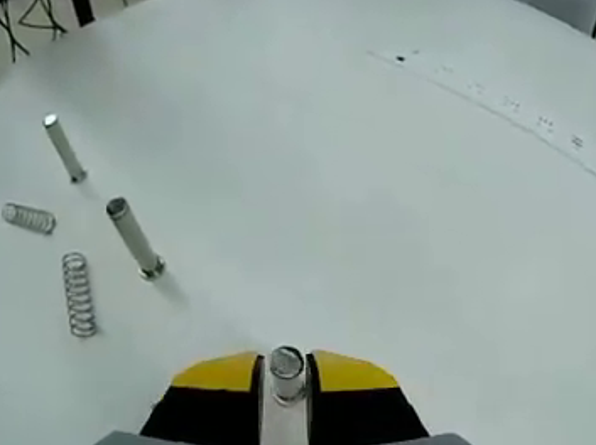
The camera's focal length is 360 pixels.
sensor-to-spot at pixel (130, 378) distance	6 in
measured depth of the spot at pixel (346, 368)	4 in
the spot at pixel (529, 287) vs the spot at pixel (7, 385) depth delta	2 in
